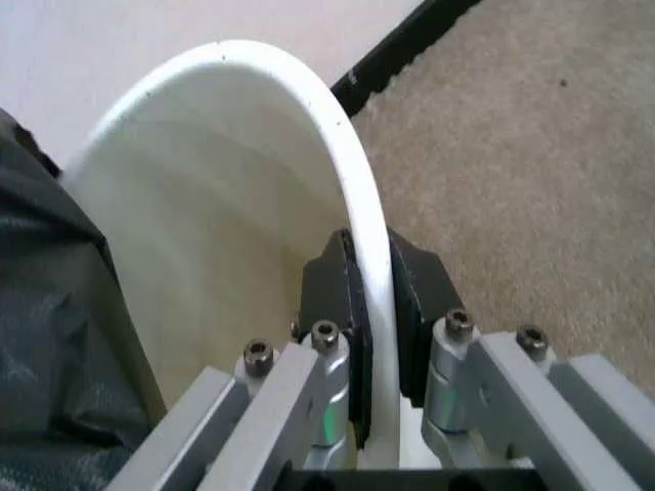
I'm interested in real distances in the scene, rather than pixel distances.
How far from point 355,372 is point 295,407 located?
0.028 metres

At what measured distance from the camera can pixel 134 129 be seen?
196 mm

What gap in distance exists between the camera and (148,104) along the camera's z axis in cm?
19.1

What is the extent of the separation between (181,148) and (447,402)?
0.184m

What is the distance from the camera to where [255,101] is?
16.9 centimetres

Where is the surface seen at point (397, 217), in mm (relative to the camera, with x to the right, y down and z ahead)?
(91, -28, 412)

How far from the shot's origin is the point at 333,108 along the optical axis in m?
0.141

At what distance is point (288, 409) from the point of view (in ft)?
0.221

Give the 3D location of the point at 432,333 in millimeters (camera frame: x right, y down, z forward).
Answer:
(30, 18, 92)

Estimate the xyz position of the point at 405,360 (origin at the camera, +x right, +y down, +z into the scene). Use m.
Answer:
(0.024, 0.025, 0.098)

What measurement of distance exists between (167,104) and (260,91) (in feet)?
0.211

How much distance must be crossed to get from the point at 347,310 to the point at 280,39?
0.360 m

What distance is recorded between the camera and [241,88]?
0.554ft

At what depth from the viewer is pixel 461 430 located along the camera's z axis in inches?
3.50

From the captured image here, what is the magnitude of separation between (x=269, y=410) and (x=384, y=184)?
390 millimetres

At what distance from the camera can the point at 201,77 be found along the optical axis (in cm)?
17.4

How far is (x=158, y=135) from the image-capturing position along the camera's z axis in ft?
0.655
